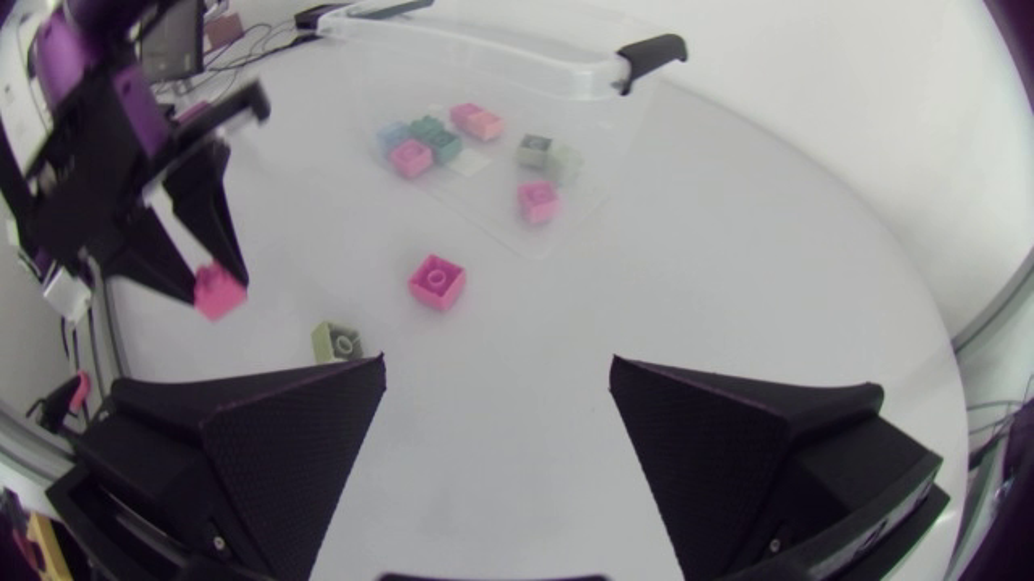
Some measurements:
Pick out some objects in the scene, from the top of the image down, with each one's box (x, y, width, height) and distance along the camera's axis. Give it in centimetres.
1. teal toy brick: [544, 144, 39, 42], 23.0 cm
2. teal toy brick: [312, 321, 50, 42], 22.6 cm

